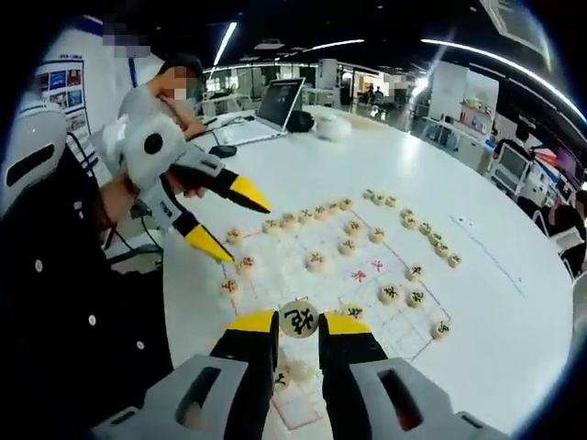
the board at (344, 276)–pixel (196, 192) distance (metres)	0.218
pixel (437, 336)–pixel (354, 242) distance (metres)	0.187
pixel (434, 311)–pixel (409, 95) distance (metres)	5.784
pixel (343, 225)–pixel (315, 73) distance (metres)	6.188
